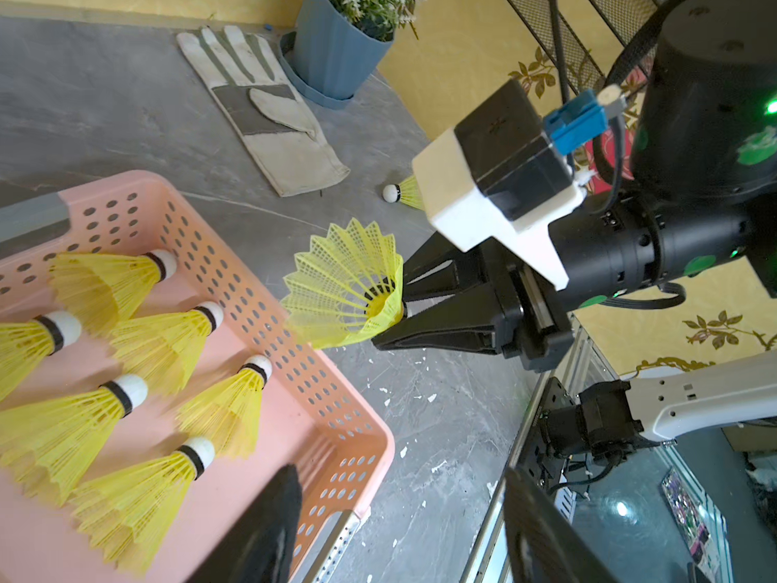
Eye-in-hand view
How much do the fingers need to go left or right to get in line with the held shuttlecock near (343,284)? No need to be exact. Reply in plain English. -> The lateral shift required before the jaws line up with the held shuttlecock near (343,284) is 29 mm to the left.
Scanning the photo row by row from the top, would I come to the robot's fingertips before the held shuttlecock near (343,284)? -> No.
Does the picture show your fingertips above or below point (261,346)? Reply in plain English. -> The fingertips appear below point (261,346) in the picture.
